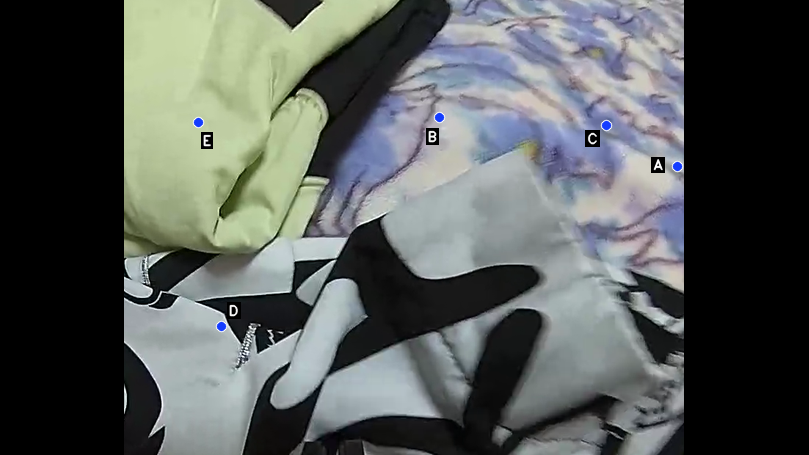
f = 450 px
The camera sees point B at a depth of 25.4 centimeters.
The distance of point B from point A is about 17.2 centimeters.
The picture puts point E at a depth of 16.4 centimeters.
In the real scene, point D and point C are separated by 26.6 centimeters, point to point.
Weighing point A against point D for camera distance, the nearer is point D.
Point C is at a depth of 28.3 centimeters.
